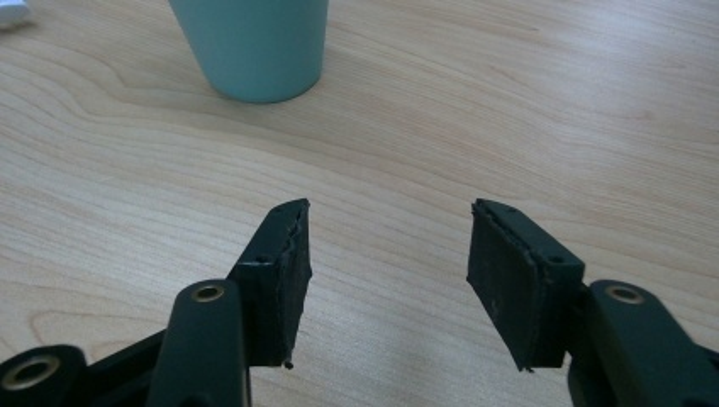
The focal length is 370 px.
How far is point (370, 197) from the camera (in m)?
0.17
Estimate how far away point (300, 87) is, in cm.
20.4
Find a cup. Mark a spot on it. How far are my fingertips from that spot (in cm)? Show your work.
Where the fingertips would meet: at (388, 224), depth ≈ 11.2 cm
Cup: at (255, 38), depth ≈ 16.7 cm
Ahead = object depth - fingertip depth = 16.7 - 11.2 = 5.5 cm
Right of the fingertips ≈ -5.6 cm
Down from the fingertips ≈ -8.1 cm
Total distance = sqrt(ahead^2 + right^2 + down^2) = sqrt(5.5^2 + (-5.6)^2 + (-8.1)^2) = 11.3 cm
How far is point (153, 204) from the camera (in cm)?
16.5
